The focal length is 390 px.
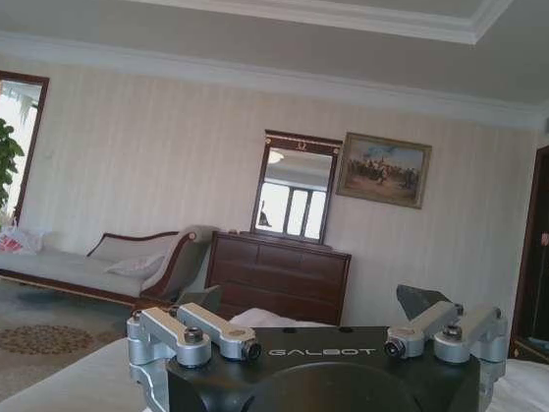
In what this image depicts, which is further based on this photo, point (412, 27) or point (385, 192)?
point (385, 192)

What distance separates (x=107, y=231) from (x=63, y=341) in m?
1.366

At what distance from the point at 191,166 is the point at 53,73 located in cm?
167.1

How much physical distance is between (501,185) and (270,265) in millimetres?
2241

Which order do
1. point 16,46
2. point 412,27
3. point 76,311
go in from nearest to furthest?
point 412,27 → point 76,311 → point 16,46

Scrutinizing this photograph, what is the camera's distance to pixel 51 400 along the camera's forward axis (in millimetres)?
1120

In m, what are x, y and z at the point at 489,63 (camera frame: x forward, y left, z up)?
(2.865, -1.636, 1.084)

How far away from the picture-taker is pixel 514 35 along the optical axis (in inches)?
96.86

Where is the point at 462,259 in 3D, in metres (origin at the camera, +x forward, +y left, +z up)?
(3.466, -1.711, -0.484)

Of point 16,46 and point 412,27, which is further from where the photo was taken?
point 16,46

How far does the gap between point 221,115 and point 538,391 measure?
3232 mm

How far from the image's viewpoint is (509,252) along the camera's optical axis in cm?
342.9

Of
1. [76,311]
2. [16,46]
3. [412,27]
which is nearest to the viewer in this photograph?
[412,27]

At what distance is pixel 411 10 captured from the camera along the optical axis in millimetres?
2627

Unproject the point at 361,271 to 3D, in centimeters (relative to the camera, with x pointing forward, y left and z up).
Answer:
(355.1, -80.5, -60.6)

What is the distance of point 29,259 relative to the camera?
315.5cm

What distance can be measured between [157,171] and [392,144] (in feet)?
7.415

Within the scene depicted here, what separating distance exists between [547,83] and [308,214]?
225.3 centimetres

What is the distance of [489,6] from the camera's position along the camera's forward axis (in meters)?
2.358

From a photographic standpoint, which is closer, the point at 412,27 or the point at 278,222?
the point at 412,27

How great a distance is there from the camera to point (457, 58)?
288.3 centimetres

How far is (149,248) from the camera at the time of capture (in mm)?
3632

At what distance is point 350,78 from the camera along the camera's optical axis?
3602mm
